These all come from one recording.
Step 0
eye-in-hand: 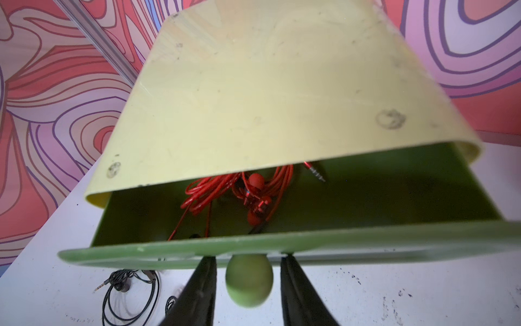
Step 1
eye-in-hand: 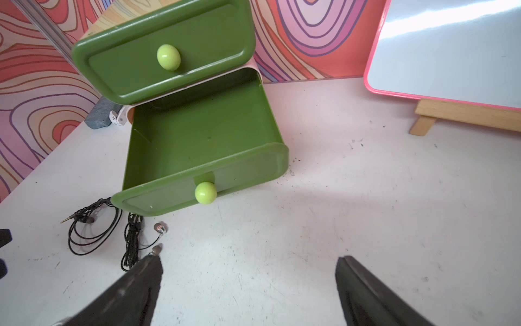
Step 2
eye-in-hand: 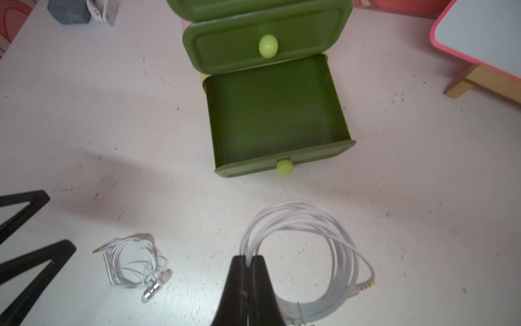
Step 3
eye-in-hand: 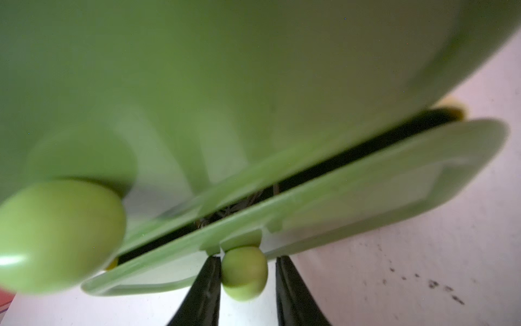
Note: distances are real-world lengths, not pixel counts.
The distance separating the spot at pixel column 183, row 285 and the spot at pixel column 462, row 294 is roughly 162 mm.
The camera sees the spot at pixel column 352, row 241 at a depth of 109 mm.
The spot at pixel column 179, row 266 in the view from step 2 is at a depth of 277 mm.
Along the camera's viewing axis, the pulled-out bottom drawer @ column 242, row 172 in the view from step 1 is 212 mm out.
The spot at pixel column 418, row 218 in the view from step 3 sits 98 mm from the camera.
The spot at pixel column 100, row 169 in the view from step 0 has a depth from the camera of 111 mm.
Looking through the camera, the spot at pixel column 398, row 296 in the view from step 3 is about 90 mm away.
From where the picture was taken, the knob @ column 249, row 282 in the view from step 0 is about 82 mm away.
